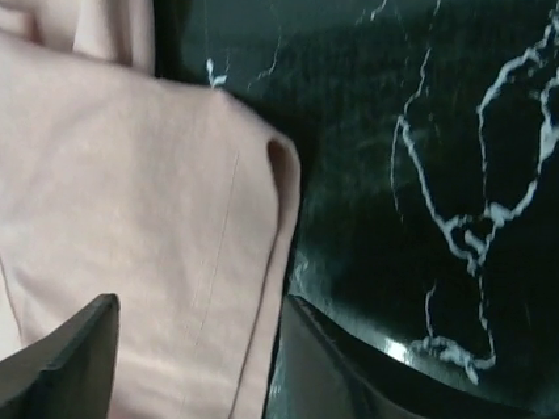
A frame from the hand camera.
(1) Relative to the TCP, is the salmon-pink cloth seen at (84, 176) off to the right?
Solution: No
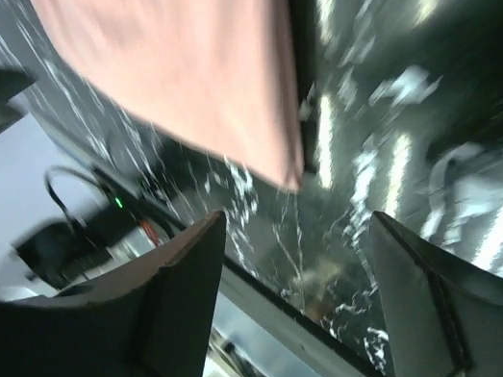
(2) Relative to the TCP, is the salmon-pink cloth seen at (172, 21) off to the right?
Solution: No
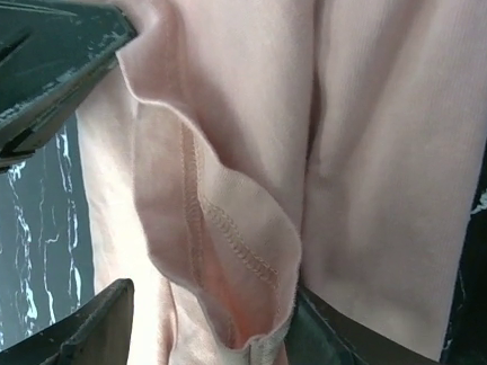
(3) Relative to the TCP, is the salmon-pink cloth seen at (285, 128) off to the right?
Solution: Yes
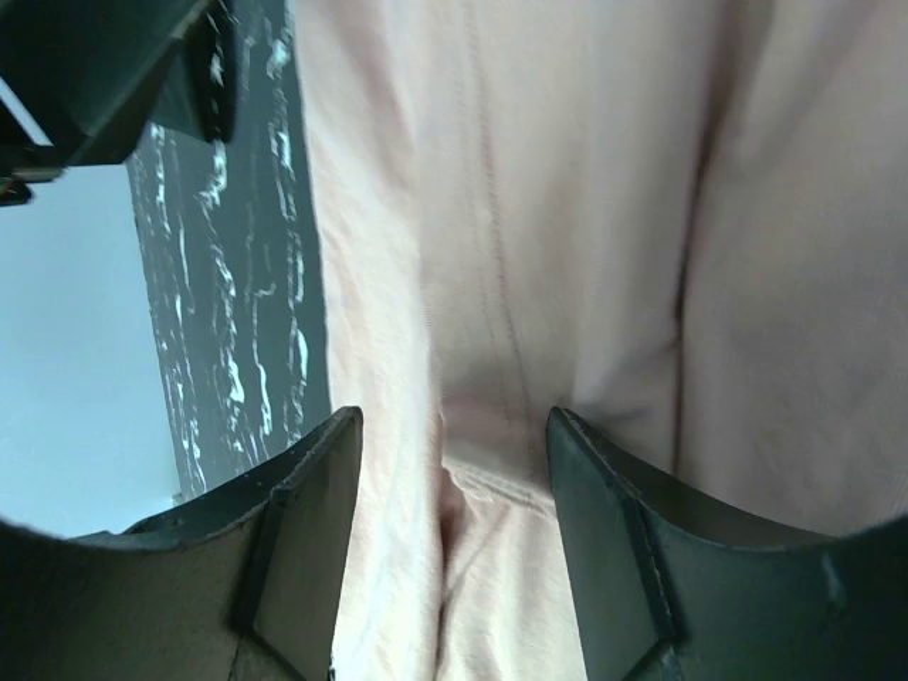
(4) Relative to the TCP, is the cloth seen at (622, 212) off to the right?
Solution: Yes
